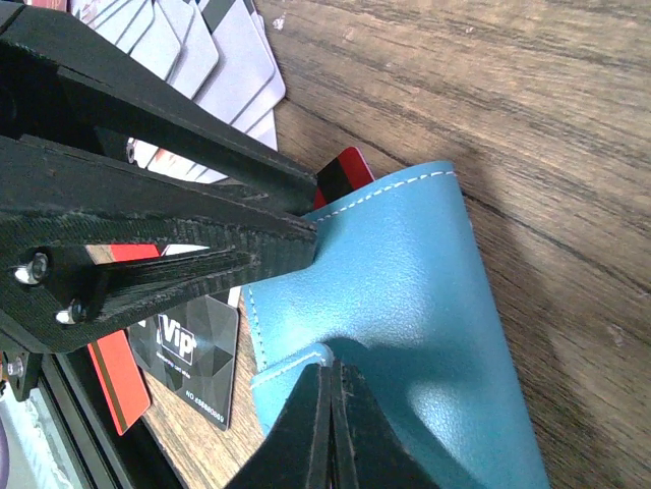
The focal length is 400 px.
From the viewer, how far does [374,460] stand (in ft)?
0.18

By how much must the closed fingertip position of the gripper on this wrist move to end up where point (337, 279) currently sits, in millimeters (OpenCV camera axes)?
(2, -25, 8)

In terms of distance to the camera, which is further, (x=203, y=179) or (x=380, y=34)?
(x=203, y=179)

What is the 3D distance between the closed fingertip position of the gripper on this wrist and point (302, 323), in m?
0.02

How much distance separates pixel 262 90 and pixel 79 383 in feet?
0.77

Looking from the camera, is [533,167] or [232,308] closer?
[533,167]

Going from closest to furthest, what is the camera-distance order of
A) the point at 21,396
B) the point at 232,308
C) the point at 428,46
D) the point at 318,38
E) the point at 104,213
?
the point at 104,213 → the point at 428,46 → the point at 318,38 → the point at 232,308 → the point at 21,396

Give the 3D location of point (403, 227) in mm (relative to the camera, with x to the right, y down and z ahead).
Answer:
(18, -4, 91)

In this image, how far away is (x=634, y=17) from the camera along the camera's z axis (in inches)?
3.07

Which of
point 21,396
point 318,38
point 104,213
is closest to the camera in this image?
point 104,213

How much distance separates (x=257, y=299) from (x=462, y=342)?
6.6 centimetres

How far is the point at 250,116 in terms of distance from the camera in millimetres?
146

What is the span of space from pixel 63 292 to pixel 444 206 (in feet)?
0.30

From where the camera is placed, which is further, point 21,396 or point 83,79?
point 21,396

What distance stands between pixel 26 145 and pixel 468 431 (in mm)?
103

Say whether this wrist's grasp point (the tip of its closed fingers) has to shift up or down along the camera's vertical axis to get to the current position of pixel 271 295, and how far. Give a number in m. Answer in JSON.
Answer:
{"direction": "up", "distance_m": 0.019}

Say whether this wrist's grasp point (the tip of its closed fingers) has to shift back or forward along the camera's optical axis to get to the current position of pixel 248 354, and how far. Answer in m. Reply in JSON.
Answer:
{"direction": "forward", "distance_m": 0.060}

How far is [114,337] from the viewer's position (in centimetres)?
22.6

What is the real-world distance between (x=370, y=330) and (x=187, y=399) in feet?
0.41

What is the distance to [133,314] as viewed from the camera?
10.7 centimetres

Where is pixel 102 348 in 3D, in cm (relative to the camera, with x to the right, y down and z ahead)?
(-13.3, 6.3, 23.7)

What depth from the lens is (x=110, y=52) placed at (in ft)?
0.31

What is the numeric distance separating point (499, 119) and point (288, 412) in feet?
0.26

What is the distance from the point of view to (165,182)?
0.09 m

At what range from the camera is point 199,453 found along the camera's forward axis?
0.586 ft

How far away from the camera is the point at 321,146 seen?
0.13 meters

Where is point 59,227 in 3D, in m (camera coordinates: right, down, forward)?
(-0.049, -0.003, 0.072)
